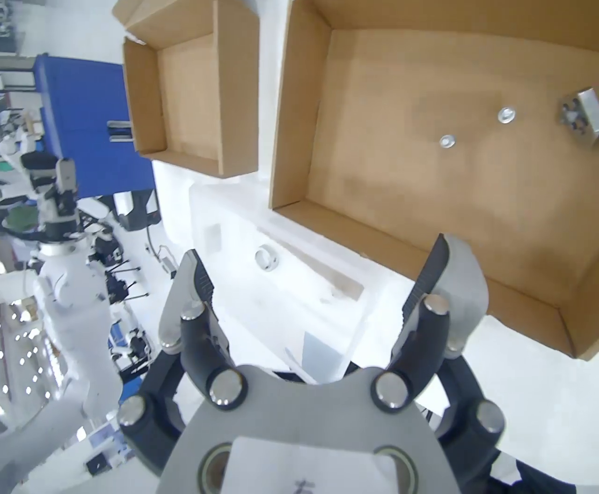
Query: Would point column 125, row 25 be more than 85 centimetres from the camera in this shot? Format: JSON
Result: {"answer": false}
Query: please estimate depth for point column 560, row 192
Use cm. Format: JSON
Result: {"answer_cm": 18}
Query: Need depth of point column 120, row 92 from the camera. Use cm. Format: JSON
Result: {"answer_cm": 104}
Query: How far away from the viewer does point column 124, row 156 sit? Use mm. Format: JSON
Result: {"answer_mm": 1132}
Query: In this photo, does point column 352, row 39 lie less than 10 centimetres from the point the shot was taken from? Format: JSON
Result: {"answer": false}
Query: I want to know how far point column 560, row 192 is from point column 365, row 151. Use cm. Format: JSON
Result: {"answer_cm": 18}
